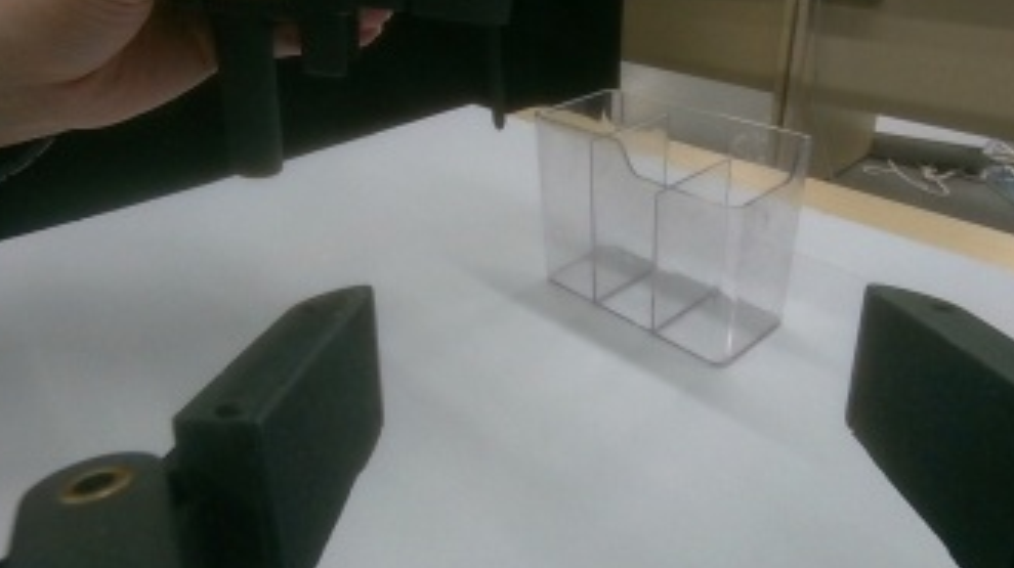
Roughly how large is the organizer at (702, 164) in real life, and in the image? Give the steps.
Actual size ~ 13.2 cm
Edge pixels: (542, 197), (790, 256)
Size in pixels = sqrt((790 - 542)**2 + (256 - 197)**2) = 255 px
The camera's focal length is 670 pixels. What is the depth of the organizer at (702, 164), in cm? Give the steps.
Distance = focal length * actual size / size in pixels = 670 * 13.2 / 255 = 34.7 cm
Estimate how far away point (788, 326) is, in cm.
35.0
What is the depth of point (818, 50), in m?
1.638
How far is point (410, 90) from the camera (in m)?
0.979
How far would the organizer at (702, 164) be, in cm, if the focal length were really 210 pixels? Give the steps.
Distance = focal length * actual size / size in pixels = 210 * 13.2 / 255 = 10.9 cm
